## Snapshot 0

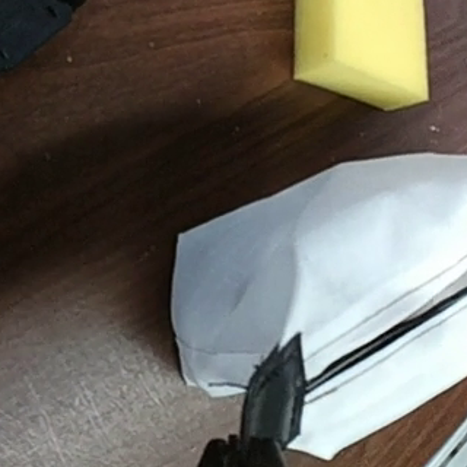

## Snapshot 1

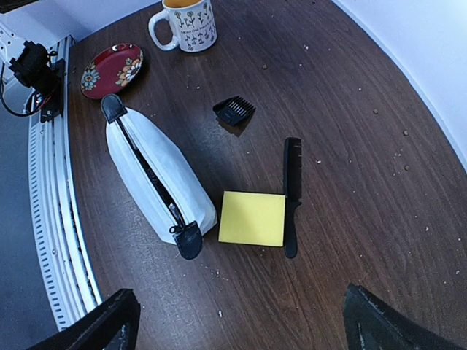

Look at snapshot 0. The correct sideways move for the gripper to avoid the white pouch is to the left.
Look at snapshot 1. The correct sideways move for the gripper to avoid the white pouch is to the right.
